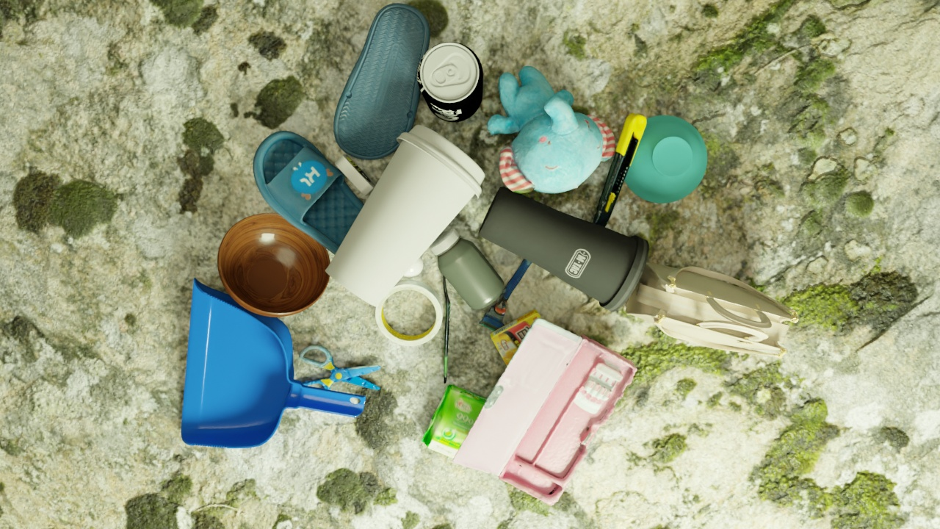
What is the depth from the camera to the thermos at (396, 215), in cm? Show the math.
Opposite edges: (453, 144), (350, 292)
Actual span parallel to the image plane ≈ 23.5 cm
Span in the image = √((453 − 350)² + (292 − 144)²) = 180 px
Focal length ≈ 670 px
Depth = focal length × actual span / span in the image = 670 × 23.5 / 180 = 87.5 cm
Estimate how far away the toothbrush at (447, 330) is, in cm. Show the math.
Opposite edges: (445, 278), (446, 383)
Actual span parallel to the image plane ≈ 15.0 cm
Span in the image = √((446 − 445)² + (383 − 278)²) = 105 px
Depth = focal length × actual span / span in the image = 670 × 15.0 / 105 = 95.7 cm
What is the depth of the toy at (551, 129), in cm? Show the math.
Opposite edges: (489, 131), (612, 131)
Actual span parallel to the image plane ≈ 16.2 cm
Span in the image = 612 − 489 = 123 px
Depth = focal length × actual span / span in the image = 670 × 16.2 / 123 = 88.2 cm
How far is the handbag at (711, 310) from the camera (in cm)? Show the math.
Opposite edges: (633, 292), (785, 350)
Actual span parallel to the image plane ≈ 20.7 cm
Span in the image = √((785 − 633)² + (350 − 292)²) = 163 px
Depth = focal length × actual span / span in the image = 670 × 20.7 / 163 = 85.1 cm
